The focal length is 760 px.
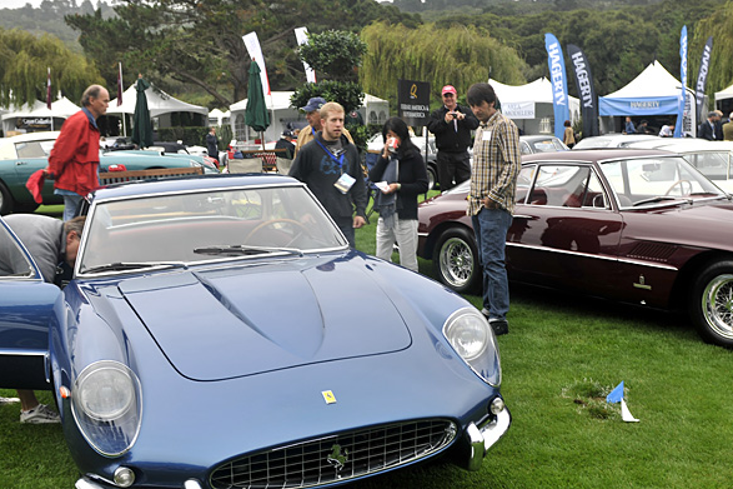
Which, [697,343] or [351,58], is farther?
[351,58]

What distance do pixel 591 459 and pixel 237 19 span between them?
50.9 metres

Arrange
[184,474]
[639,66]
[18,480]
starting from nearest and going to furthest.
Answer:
[184,474] → [18,480] → [639,66]

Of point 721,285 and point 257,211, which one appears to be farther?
point 721,285

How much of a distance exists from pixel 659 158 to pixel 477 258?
74.2 inches

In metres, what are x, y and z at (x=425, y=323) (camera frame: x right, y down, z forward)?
(0.27, 0.36, 3.47)

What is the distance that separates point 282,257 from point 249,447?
5.37 ft

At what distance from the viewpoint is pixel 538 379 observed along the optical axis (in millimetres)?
5031

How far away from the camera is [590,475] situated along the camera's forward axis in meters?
3.63

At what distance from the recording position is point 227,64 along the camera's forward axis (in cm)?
5285

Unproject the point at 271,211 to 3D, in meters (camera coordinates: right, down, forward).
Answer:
(-0.56, -0.19, 4.53)

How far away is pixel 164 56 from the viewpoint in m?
50.5

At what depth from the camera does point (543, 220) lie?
664cm

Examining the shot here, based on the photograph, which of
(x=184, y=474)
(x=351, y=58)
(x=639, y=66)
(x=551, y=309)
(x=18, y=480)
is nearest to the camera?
(x=184, y=474)

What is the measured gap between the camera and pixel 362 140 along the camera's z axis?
59.8 feet

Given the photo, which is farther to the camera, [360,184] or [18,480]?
[360,184]

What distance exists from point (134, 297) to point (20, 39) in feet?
180

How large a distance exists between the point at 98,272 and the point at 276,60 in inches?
1904

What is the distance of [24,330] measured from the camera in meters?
3.71

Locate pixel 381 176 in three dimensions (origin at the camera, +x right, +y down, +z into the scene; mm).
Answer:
(151, -655, 7413)

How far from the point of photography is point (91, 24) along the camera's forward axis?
53.7m

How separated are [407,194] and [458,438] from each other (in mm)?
4483

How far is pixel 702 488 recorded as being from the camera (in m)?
3.47
